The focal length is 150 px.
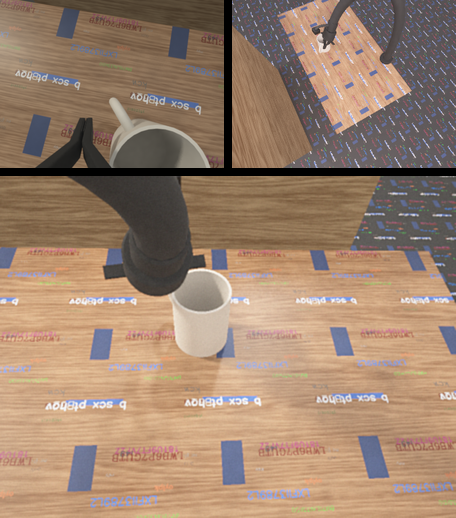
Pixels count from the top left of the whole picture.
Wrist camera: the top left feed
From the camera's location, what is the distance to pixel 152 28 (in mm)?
252

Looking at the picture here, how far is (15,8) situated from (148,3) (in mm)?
551

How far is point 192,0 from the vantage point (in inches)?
23.18

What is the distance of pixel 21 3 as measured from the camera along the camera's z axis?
10.49 inches

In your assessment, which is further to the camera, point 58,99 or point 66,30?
point 66,30

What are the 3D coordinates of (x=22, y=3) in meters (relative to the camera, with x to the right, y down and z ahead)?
(-0.158, -0.143, 0.267)

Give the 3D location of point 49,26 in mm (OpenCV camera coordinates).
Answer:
(-107, -99, 258)

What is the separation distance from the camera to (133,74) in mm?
239

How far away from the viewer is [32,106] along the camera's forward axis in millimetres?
234

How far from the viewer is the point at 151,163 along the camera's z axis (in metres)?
0.212

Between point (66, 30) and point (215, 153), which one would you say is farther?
point (66, 30)

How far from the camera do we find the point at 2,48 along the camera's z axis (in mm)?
252

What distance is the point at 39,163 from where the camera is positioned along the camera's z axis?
219 millimetres

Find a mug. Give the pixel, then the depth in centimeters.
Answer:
(151, 145), 21.6 centimeters

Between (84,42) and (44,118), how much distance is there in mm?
136

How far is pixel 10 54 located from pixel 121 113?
0.726ft

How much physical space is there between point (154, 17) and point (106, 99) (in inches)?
25.57
